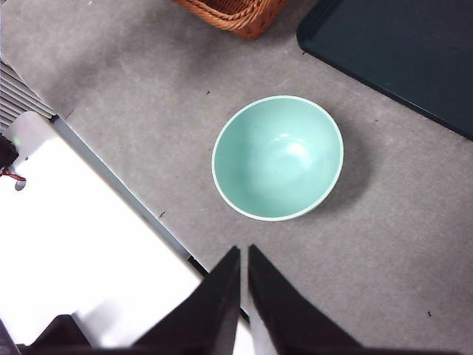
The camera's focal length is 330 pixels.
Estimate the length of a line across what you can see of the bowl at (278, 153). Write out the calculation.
Physical size: about 12.4 cm
Edge pixels: (211, 158), (342, 158)
Apparent size = 342 - 211 = 131 px
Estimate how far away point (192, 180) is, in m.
0.381
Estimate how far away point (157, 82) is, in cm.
44.4
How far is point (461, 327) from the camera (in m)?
0.262
